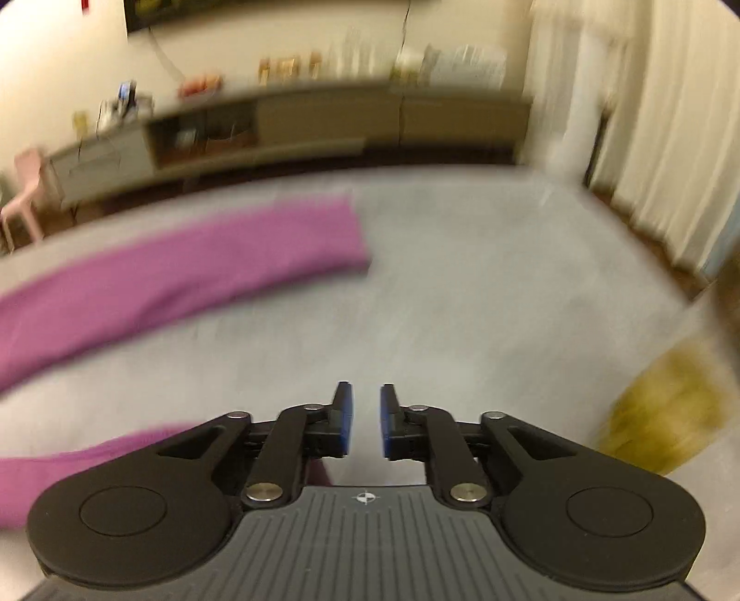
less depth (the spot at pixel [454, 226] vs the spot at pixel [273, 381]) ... the spot at pixel [273, 381]
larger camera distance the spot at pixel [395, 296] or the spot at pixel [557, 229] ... the spot at pixel [557, 229]
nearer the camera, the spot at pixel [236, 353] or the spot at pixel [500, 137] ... the spot at pixel [236, 353]
